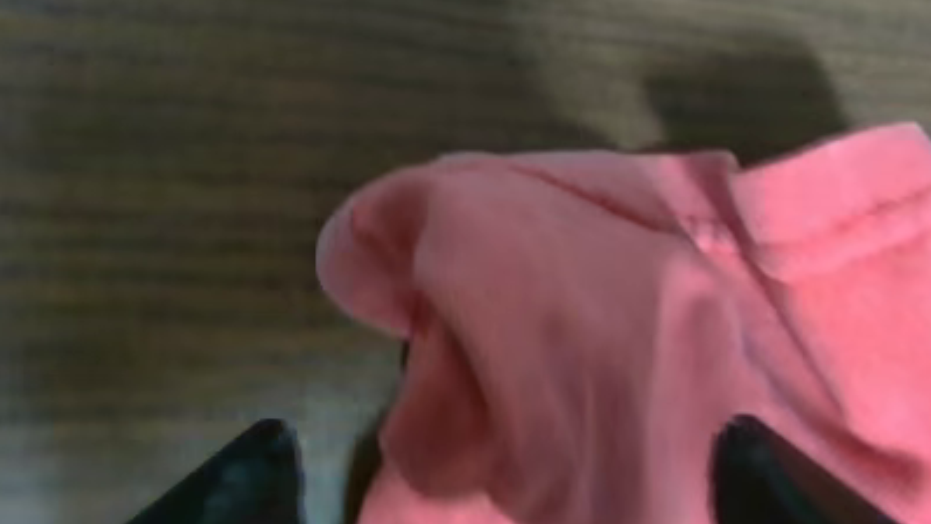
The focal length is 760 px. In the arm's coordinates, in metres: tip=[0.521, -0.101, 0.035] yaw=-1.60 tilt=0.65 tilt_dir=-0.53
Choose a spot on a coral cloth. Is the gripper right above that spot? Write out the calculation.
Coral cloth: pixel (630, 295)
Going straight down, the gripper lands at: (442, 417)
Gap right in the picture ≈ 0.030 m
Gap up in the picture ≈ 0.019 m
Picture right, in the arm's axes = (cos(yaw), sin(yaw)) = (cos(-1.60), sin(-1.60)) = (-0.029, -1.000)
Picture up, in the arm's axes = (-sin(yaw), cos(yaw)) = (1.000, -0.029)
Move = gap right × picture right + gap up × picture up = 0.030 × (-0.029, -1.000) + 0.019 × (1.000, -0.029) = (0.018, -0.031) m
New position = tip + move = (0.521, -0.101) + (0.018, -0.031) = (0.539, -0.132) m
Length of the move = √(0.018² + (-0.031)²) = 0.036 m
Lined up (within 0.02 m)? 0.036 ≥ 0.02, so no
